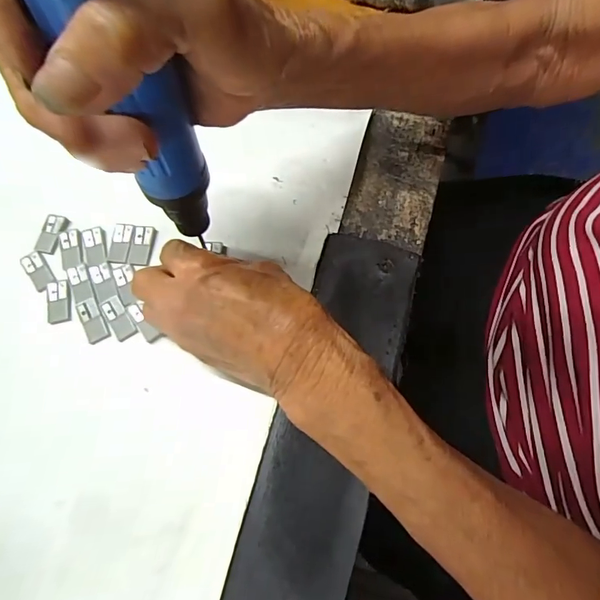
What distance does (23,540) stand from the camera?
21.5 centimetres

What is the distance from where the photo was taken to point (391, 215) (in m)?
0.281

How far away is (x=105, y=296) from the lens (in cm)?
26.1

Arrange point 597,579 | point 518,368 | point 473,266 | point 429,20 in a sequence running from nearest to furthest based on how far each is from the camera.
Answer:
point 597,579 < point 429,20 < point 518,368 < point 473,266

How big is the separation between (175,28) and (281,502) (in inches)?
7.87

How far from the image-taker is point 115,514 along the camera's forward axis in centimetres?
21.9

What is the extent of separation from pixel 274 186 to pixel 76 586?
25.5 centimetres

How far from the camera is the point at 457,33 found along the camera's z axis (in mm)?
217

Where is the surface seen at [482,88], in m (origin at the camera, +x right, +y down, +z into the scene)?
(0.110, -0.128, 0.249)

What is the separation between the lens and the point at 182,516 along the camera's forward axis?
213 millimetres

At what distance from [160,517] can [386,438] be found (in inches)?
5.02

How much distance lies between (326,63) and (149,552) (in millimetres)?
250

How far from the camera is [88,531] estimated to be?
217mm

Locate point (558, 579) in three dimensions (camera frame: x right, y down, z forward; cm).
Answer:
(10.2, 11.1, 16.4)

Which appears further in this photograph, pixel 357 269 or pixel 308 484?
pixel 357 269

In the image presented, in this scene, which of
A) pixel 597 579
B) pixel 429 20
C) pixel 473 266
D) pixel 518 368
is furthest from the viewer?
pixel 473 266

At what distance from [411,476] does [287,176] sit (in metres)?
0.205

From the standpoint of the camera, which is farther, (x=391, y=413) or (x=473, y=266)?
(x=473, y=266)

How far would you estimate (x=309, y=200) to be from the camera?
28.3 cm

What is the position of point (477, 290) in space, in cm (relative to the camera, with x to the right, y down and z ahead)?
(24.0, -1.3, 56.0)

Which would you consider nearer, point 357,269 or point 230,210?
point 357,269

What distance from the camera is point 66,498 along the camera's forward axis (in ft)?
0.733

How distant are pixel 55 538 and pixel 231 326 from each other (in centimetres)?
15.0
